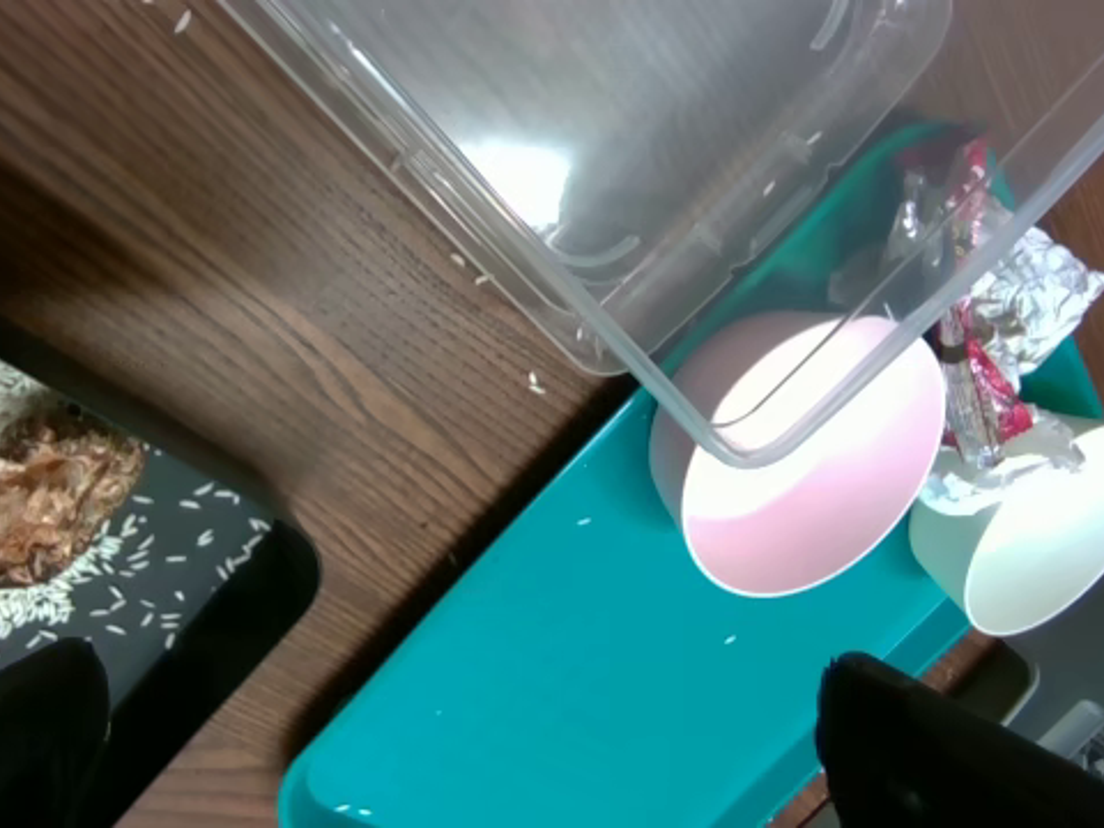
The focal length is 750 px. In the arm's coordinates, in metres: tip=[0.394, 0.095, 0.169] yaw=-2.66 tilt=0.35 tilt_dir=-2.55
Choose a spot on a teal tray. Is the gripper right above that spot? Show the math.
Teal tray: pixel (587, 700)
Where the gripper would land: (283, 313)
Gap right in the image ≈ 0.131 m
Gap up in the image ≈ -0.209 m
Image right, in the arm's axes = (cos(yaw), sin(yaw)) = (cos(-2.66), sin(-2.66)) = (-0.886, -0.463)
Image up, in the arm's axes = (-sin(yaw), cos(yaw)) = (0.463, -0.886)
Move = gap right × image right + gap up × image up = 0.131 × (-0.886, -0.463) + (-0.209) × (0.463, -0.886) = (-0.213, 0.125) m
Goal = tip + move = (0.394, 0.095) + (-0.213, 0.125) = (0.181, 0.220) m
Distance to move = √((-0.213)² + 0.125²) = 0.247 m
Lined up (within 0.02 m)? 0.247 ≥ 0.02, so no
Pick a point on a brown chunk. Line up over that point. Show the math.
Brown chunk: pixel (51, 486)
Where the gripper would land: (283, 313)
Gap right in the image ≈ -0.073 m
Gap up in the image ≈ -0.038 m
Image right, in the arm's axes = (cos(yaw), sin(yaw)) = (cos(-2.66), sin(-2.66)) = (-0.886, -0.463)
Image up, in the arm's axes = (-sin(yaw), cos(yaw)) = (0.463, -0.886)
Move = gap right × image right + gap up × image up = -0.073 × (-0.886, -0.463) + (-0.038) × (0.463, -0.886) = (0.047, 0.067) m
Goal = tip + move = (0.394, 0.095) + (0.047, 0.067) = (0.441, 0.162) m
Distance to move = √(0.047² + 0.067²) = 0.082 m
Lined up before the move (within 0.02 m)? 0.082 ≥ 0.02, so no
